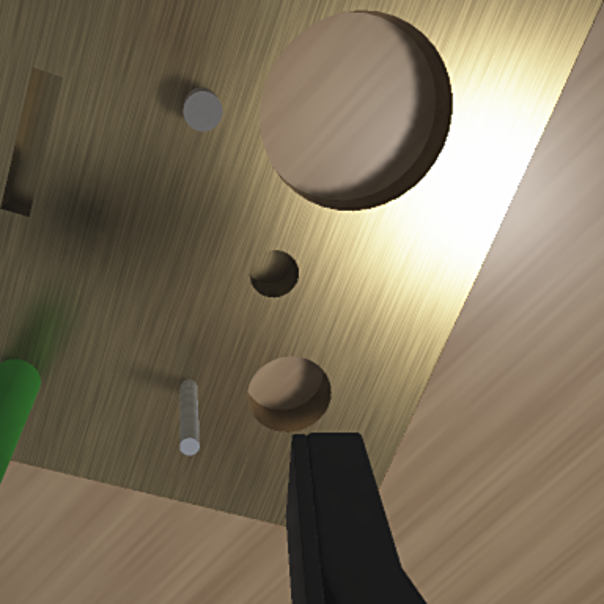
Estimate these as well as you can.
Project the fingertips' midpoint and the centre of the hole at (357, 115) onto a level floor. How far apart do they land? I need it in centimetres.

7.5

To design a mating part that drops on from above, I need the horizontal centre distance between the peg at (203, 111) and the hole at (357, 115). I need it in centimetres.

4.3

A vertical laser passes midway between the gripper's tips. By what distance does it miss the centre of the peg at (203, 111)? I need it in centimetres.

5.1

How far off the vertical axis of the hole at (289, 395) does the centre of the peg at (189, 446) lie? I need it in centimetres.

3.2

